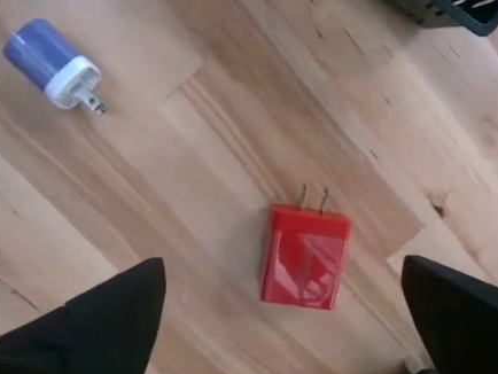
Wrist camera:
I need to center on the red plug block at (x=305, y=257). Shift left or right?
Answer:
right
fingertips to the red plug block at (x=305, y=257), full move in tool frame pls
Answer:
1.8 cm to the right; 4.6 cm down; 9.3 cm forward
